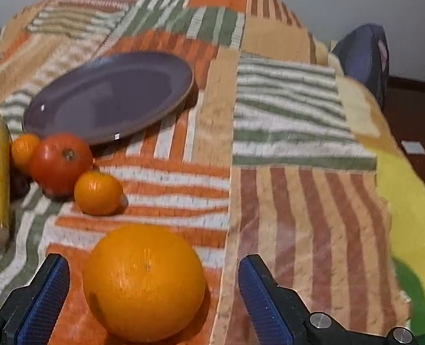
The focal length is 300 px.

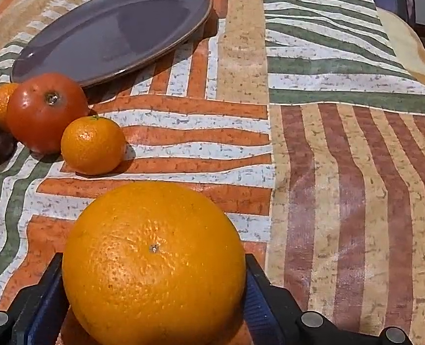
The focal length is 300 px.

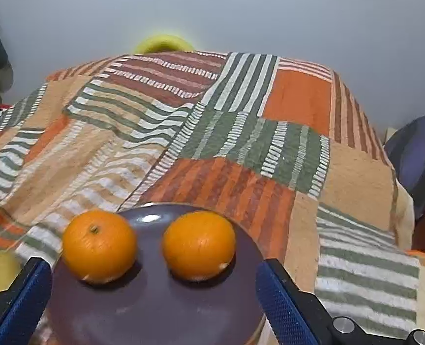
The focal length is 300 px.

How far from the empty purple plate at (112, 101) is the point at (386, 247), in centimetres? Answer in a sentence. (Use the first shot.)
Taking depth into account, the point at (386, 247) and the empty purple plate at (112, 101) are 29.3 cm apart.
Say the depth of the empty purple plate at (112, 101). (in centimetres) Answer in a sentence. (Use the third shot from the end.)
Seen from the camera, the empty purple plate at (112, 101) lies at a depth of 31.2 cm.
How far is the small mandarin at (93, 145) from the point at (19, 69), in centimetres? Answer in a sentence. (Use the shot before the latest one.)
The distance of the small mandarin at (93, 145) from the point at (19, 69) is about 17.1 cm.
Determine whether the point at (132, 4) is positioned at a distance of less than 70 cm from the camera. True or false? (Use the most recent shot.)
false
